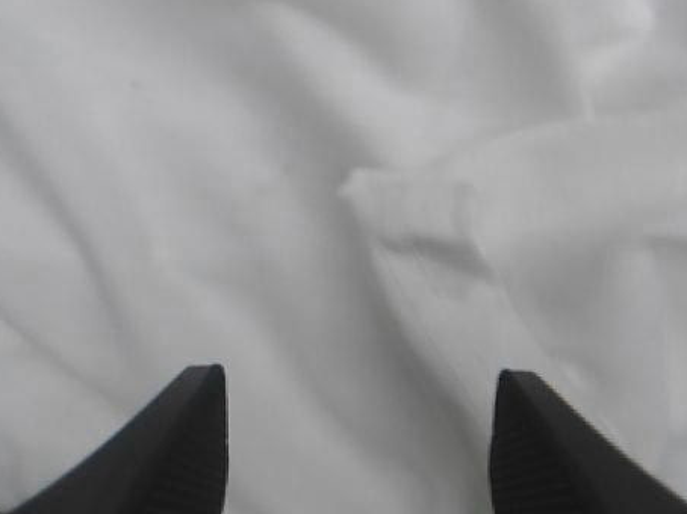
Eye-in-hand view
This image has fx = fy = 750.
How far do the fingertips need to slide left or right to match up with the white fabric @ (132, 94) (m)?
0.06 meters left, more or less.
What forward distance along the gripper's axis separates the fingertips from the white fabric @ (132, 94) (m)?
That'd be 0.09 meters.
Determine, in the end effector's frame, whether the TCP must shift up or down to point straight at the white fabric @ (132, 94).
Move the gripper up.
